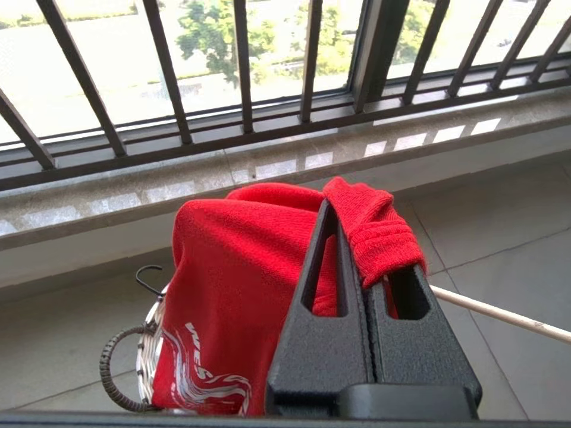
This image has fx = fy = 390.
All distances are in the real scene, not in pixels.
Say how far pixel (x=95, y=119) is from pixel (x=117, y=104). Round it. About 2 inches
does the camera sit more than 19 inches from pixel (x=74, y=261) Yes
Between pixel (x=517, y=88) and pixel (x=476, y=104), how far is it? Round it. About 4 inches
